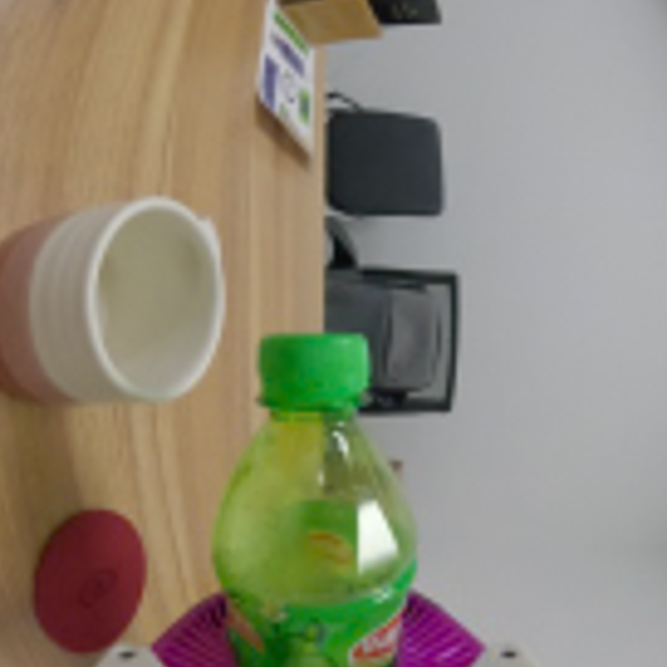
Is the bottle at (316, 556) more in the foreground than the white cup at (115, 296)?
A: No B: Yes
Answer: B
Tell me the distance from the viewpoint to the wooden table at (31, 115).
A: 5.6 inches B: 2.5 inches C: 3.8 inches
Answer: A
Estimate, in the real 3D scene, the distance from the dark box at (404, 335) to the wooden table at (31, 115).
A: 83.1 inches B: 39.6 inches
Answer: B
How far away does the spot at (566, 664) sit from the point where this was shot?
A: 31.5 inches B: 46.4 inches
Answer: A
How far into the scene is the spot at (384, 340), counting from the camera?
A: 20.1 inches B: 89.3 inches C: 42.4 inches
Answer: C
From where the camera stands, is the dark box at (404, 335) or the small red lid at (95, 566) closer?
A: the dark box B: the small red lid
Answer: B
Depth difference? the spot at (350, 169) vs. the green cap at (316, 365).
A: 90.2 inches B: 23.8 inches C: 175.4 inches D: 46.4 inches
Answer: D
